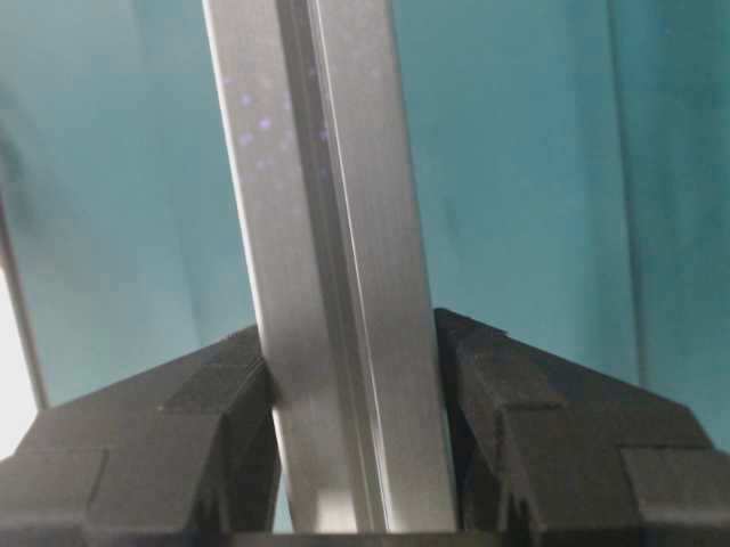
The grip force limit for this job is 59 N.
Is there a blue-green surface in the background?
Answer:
Yes, most of the background is blue-green.
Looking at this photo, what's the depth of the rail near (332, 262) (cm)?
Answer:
Judging by eye, the rail near (332, 262) is 11.3cm from the camera.
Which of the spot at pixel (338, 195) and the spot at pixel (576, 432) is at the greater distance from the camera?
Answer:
Comparing the spot at pixel (338, 195) with the spot at pixel (576, 432), the object at greater depth is the spot at pixel (338, 195).
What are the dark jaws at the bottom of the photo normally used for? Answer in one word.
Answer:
Gripping
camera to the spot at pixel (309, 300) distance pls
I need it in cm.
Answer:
The range from the camera to the spot at pixel (309, 300) is 11.3cm.
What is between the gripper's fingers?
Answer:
A long, silvery-grey piece with a dark groove running along it is between the fingers.
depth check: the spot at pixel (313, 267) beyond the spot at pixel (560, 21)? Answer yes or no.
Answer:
No.
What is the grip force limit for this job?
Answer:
59 N
